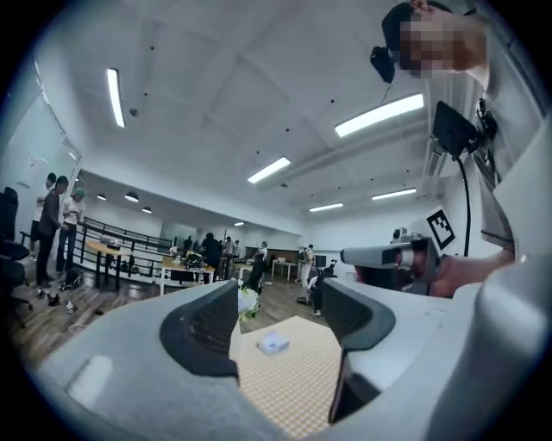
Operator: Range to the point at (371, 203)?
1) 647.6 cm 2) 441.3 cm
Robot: 2
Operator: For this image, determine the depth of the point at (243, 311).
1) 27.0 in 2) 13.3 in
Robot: 2
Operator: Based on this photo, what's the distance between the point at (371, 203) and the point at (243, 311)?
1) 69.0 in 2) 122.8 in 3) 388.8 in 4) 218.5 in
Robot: 4
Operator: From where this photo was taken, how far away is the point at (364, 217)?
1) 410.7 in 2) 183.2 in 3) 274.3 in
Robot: 2
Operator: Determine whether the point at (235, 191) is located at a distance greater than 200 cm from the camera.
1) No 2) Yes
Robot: 2
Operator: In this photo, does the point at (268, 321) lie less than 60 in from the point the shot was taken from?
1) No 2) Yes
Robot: 1
